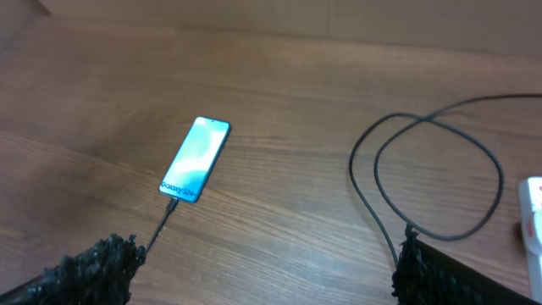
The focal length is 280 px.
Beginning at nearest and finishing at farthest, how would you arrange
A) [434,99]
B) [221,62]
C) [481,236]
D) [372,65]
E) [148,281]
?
[481,236]
[148,281]
[434,99]
[372,65]
[221,62]

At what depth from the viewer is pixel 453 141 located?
1.421 feet

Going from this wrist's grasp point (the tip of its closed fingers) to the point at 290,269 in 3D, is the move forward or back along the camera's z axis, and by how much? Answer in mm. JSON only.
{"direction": "forward", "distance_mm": 288}

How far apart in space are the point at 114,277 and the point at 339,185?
0.38 meters

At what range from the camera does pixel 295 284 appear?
374 mm

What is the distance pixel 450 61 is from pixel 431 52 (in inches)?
1.54

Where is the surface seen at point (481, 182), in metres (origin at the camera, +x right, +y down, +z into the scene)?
(0.311, 0.046, 0.397)

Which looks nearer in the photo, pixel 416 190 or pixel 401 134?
pixel 416 190

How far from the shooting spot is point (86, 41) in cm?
72.1

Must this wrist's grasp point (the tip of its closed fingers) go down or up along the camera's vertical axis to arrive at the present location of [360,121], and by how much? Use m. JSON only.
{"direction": "up", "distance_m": 0.086}

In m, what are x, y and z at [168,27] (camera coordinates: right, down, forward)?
(-0.252, -0.313, 0.691)

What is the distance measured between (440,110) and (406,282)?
458mm

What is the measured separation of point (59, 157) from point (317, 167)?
0.51 meters

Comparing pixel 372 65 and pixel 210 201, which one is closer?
pixel 210 201

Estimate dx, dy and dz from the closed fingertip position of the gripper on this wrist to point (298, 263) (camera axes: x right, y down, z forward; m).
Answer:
(0.042, 0.122, 0.291)

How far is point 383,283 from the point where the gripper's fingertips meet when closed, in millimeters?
333

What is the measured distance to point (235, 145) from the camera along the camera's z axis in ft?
1.62

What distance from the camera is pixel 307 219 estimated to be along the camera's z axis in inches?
16.23

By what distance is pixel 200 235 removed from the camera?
1.395ft

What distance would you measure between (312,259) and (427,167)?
22.5 centimetres

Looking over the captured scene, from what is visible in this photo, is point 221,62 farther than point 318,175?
Yes

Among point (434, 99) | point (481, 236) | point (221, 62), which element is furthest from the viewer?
point (221, 62)

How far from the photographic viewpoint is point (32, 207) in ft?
1.64

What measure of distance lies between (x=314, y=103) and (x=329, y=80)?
0.06 m

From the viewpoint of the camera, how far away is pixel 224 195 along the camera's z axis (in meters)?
0.45

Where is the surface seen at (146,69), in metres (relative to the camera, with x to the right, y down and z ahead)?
(-0.280, -0.187, 0.628)

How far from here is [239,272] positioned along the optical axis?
0.39 metres
